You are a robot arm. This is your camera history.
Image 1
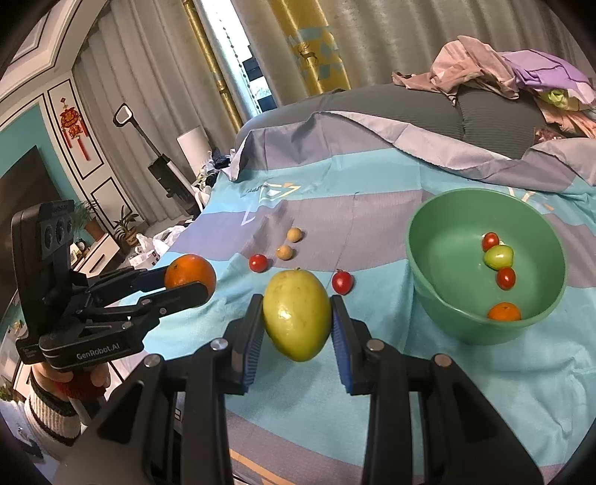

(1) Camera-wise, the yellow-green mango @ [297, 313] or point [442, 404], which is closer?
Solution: Between the yellow-green mango @ [297, 313] and point [442, 404], the one that comes first in depth is point [442, 404].
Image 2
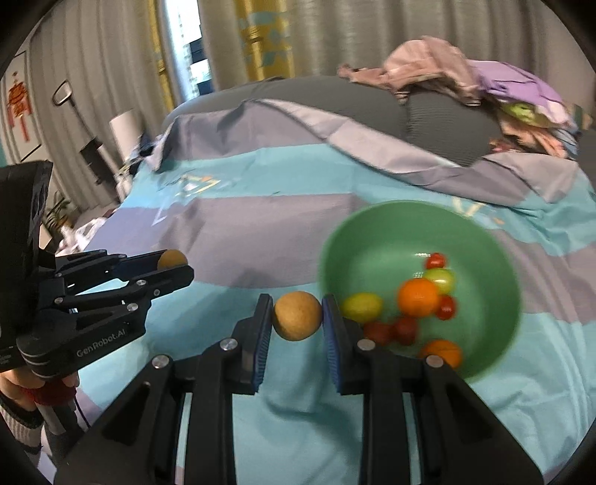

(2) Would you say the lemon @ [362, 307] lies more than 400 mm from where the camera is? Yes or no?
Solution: No.
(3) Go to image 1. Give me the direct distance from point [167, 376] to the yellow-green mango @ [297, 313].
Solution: The real-world distance between point [167, 376] and the yellow-green mango @ [297, 313] is approximately 59 mm.
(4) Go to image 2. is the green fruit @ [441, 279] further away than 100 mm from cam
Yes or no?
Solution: Yes.
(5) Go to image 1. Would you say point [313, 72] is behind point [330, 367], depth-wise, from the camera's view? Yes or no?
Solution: Yes.
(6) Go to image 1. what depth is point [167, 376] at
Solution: The camera depth at point [167, 376] is 60 mm.
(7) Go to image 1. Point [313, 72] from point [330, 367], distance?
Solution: A string stretched from point [313, 72] to point [330, 367] would measure 1091 mm.
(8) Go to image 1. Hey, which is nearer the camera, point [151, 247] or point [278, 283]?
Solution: Comparing point [151, 247] and point [278, 283], the smaller distance from the camera belongs to point [278, 283].
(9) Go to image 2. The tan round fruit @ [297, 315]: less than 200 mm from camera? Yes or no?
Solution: Yes.
